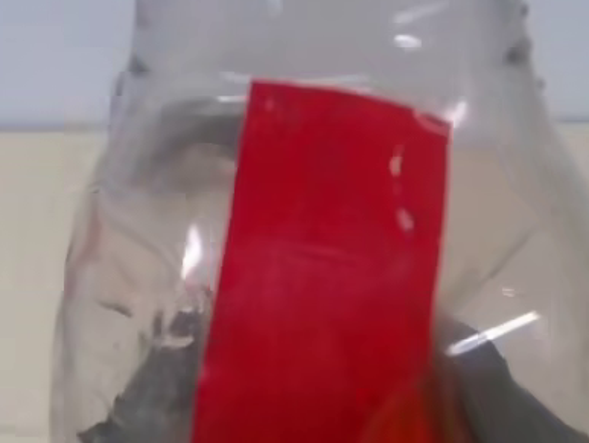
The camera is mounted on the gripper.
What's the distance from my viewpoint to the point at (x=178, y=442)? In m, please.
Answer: In this image, the depth of the point at (x=178, y=442) is roughly 0.099 metres.
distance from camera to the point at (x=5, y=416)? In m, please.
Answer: The z-distance from the camera to the point at (x=5, y=416) is 0.238 metres.
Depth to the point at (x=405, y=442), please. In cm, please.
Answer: Relative to the camera, the point at (x=405, y=442) sits at a depth of 9.3 centimetres.
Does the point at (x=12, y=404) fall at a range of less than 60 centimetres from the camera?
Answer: yep
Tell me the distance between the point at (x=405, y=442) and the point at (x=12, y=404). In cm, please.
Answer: The point at (x=12, y=404) lies at a distance from the point at (x=405, y=442) of about 20.9 centimetres.
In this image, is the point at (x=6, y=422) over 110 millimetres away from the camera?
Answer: yep
